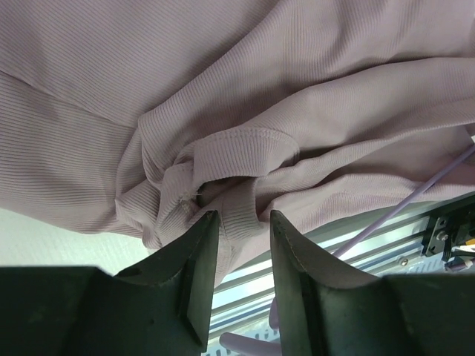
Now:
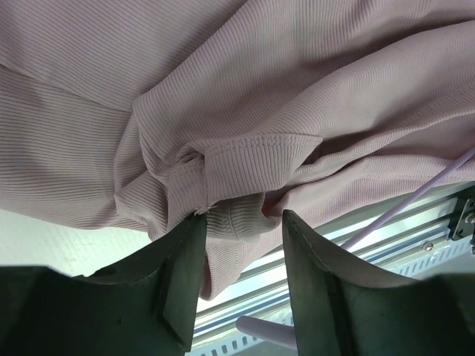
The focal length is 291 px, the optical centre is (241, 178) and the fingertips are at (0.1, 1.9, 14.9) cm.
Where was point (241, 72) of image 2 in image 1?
[234, 95]
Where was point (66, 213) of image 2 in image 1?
[70, 217]
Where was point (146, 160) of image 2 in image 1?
[146, 169]
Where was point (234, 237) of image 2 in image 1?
[225, 240]
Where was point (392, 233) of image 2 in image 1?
[371, 248]
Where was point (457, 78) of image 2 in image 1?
[418, 104]
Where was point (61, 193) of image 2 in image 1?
[68, 198]
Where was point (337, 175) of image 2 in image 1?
[316, 188]
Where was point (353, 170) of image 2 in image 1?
[331, 185]
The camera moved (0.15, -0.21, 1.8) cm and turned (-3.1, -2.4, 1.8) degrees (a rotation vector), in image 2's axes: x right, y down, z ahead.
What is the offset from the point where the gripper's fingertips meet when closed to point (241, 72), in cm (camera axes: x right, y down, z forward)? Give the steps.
Match in image 1: (234, 95)
Lens distortion: small
With the camera's turn undone = (234, 95) rotated by (3.1, 2.4, -1.8) degrees = (243, 78)
Disparity in y = 78 − 72 = 6 px, too small to triangulate
Depth ≈ 13.6 cm
Right of the camera = (x − centre x) × depth ÷ focal length = (241 − 241) × 13.6 ÷ 291 = 0.0 cm
Down from the camera = (y − centre y) × depth ÷ focal length = (72 − 178) × 13.6 ÷ 291 = -5.0 cm
Offset = (right, down, depth) − fingertips = (0.0, -5.0, 13.6) − (0.1, 1.9, 14.9) = (-0.1, -6.9, -1.3) cm
If I closed now, would that point be between the fingertips? no
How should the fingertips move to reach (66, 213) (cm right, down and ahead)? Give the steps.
Match in image 1: (70, 217)
Lens distortion: small
With the camera's turn undone = (70, 217) rotated by (3.1, 2.4, -1.8) degrees = (88, 205)
Disparity in x = 88 − 66 = 22 px
Pixels from centre = 88 − 241 = -153 px
Depth = (focal length × move right − pixels from centre × move ahead) ÷ disparity = (291 × 0.15 − (-153) × 1.8) ÷ 22 = (43.65 − (-275.4)) ÷ 22 = 319.05 ÷ 22 = 14.5 cm
Right of the camera = (x − centre x) × depth ÷ focal length = (66 − 241) × 14.5 ÷ 291 = -8.7 cm
Down from the camera = (y − centre y) × depth ÷ focal length = (213 − 178) × 14.5 ÷ 291 = 1.7 cm
Offset = (right, down, depth) − fingertips = (-8.7, 1.7, 14.5) − (0.1, 1.9, 14.9) = (-8.8, -0.2, -0.4) cm
If I closed now, would that point be between the fingertips? no
